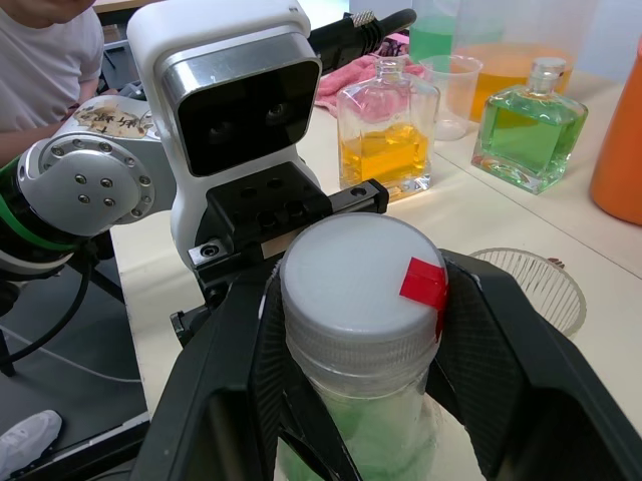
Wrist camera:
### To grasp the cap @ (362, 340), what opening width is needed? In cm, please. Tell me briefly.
To grasp the cap @ (362, 340), the gripper must open about 3.0cm.

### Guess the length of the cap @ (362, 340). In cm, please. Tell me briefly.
In real life, the cap @ (362, 340) is about 4.4cm long.

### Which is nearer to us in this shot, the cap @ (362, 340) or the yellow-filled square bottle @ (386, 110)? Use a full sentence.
Looking at the cap @ (362, 340) and the yellow-filled square bottle @ (386, 110), what sits nearer the lens is the cap.

